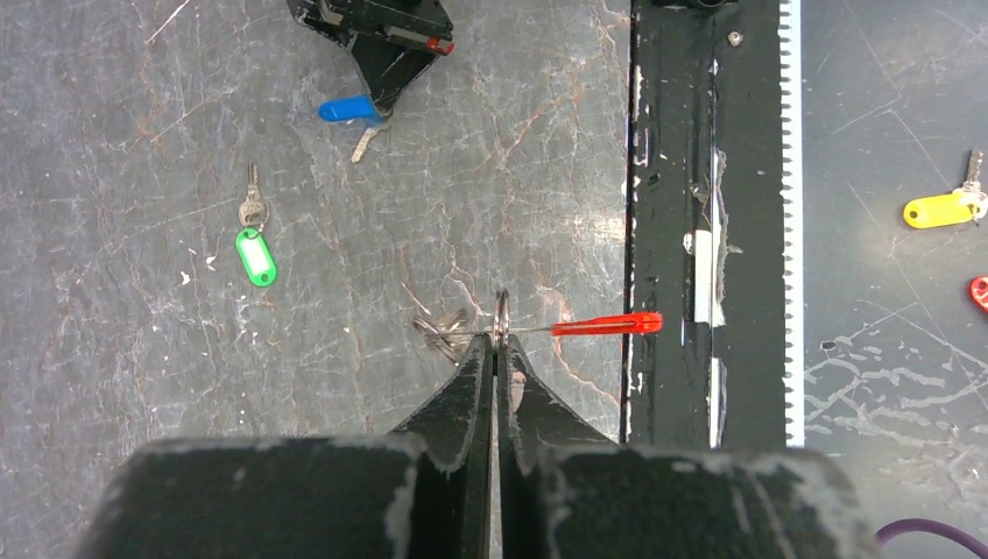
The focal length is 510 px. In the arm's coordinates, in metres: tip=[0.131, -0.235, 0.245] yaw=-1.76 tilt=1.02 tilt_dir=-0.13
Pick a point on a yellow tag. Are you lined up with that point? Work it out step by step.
Yellow tag: pixel (941, 210)
Spot straight below the gripper: (527, 346)
Error right in the picture ≈ 0.305 m
Error up in the picture ≈ 0.096 m
Picture right, in the arm's axes = (cos(yaw), sin(yaw)) = (cos(-1.76), sin(-1.76)) = (-0.188, -0.982)
Picture up, in the arm's axes = (-sin(yaw), cos(yaw)) = (0.982, -0.188)
Move = error right × picture right + error up × picture up = 0.305 × (-0.188, -0.982) + 0.096 × (0.982, -0.188) = (0.037, -0.318) m
New position = tip + move = (0.131, -0.235) + (0.037, -0.318) = (0.168, -0.553) m
Distance to move = √(0.037² + (-0.318)²) = 0.320 m
Lined up (within 0.02 m)? 0.320 ≥ 0.02, so no
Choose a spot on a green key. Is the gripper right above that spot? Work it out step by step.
Green key: pixel (252, 247)
Spot straight below the gripper: (527, 346)
Error right in the picture ≈ -0.217 m
Error up in the picture ≈ 0.079 m
Picture right, in the arm's axes = (cos(yaw), sin(yaw)) = (cos(-1.76), sin(-1.76)) = (-0.188, -0.982)
Picture up, in the arm's axes = (-sin(yaw), cos(yaw)) = (0.982, -0.188)
Move = error right × picture right + error up × picture up = -0.217 × (-0.188, -0.982) + 0.079 × (0.982, -0.188) = (0.118, 0.198) m
New position = tip + move = (0.131, -0.235) + (0.118, 0.198) = (0.249, -0.037) m
Distance to move = √(0.118² + 0.198²) = 0.230 m
Lined up (within 0.02 m)? 0.230 ≥ 0.02, so no
